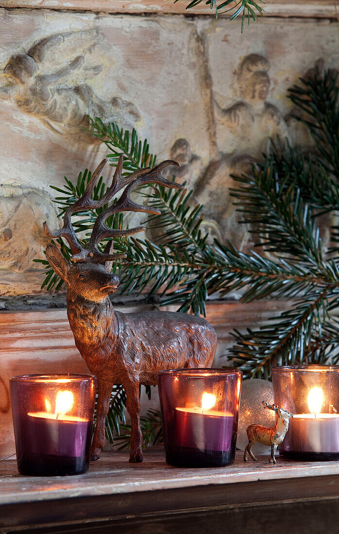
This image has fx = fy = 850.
[INFO] the reindeer antler at pixel (x=110, y=210) distance from lens (millimeters): 614
[INFO] more distant: the glass tealight holder at pixel (x=52, y=422) or point (x=116, y=3): point (x=116, y=3)
[INFO] the small golden deer figurine distance from lens (millimeters): 592
